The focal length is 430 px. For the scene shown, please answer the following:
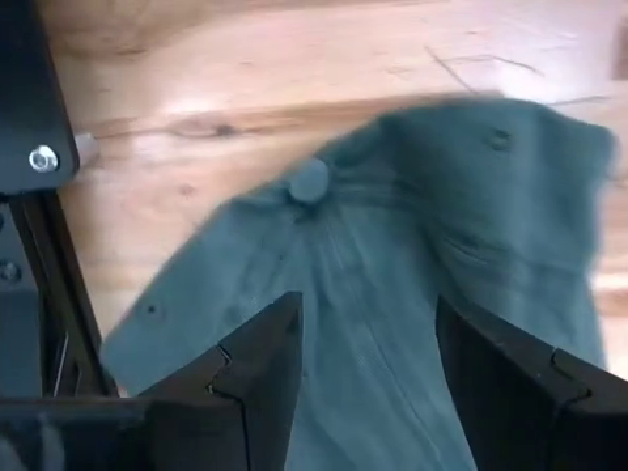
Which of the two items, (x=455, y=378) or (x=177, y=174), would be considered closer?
(x=455, y=378)

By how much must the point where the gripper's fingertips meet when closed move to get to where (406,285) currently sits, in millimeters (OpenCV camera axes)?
(25, 1, 68)

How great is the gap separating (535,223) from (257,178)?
0.370 ft

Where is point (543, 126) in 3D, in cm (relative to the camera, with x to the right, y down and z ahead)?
(8.7, -4.1, 15.6)

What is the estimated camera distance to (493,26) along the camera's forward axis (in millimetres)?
149

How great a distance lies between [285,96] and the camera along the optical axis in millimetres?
160

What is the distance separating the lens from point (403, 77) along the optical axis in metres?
0.156

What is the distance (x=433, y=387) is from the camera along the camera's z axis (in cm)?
18.5

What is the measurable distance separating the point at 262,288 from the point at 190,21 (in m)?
0.101

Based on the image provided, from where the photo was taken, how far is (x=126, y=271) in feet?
0.620

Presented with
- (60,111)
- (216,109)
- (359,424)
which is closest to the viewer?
(60,111)

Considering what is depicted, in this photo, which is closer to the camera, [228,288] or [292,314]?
[292,314]

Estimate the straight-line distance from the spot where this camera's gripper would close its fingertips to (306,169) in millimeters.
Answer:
71

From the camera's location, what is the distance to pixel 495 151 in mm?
157

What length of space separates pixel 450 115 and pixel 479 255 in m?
0.057

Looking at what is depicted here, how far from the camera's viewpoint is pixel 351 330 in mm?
180

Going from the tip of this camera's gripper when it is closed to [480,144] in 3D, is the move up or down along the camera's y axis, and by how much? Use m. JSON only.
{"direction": "up", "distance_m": 0.054}

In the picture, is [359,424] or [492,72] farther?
[359,424]

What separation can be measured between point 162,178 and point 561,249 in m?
0.166

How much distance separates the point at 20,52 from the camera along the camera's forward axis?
0.136 m

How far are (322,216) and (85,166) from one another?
0.097 m

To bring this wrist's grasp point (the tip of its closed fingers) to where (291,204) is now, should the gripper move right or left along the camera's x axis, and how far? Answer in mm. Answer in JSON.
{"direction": "left", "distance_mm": 23}

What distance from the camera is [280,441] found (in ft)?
0.268

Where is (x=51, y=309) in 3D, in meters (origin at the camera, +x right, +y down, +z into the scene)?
(-0.106, 0.030, 0.174)

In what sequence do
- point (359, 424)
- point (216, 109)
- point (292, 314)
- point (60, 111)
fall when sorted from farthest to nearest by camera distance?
point (359, 424) → point (216, 109) → point (60, 111) → point (292, 314)

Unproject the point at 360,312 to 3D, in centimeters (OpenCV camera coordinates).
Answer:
(2.0, 3.2, 17.9)

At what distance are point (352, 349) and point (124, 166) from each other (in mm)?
120
